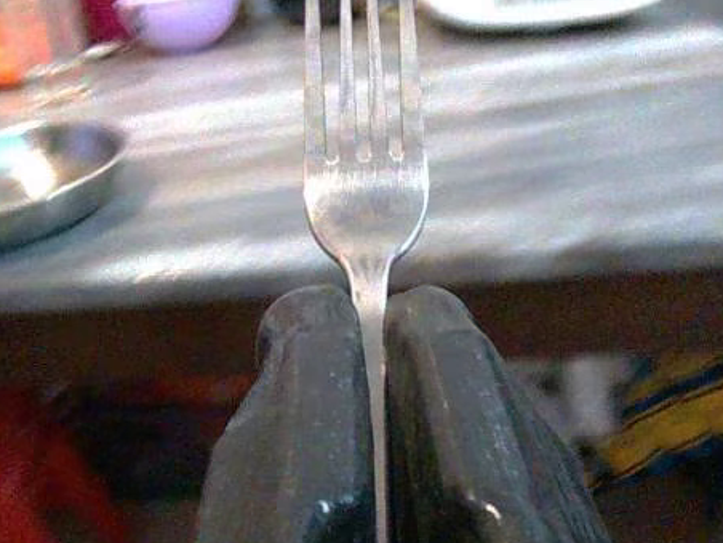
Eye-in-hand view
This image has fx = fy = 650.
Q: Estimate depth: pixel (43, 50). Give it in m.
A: roughly 0.592 m
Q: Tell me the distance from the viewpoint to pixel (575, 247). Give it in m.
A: roughly 0.304 m
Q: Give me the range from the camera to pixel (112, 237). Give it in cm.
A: roughly 35.1 cm
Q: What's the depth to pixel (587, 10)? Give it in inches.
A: roughly 24.0 in
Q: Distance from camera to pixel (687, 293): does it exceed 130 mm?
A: yes
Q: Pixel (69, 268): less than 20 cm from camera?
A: no
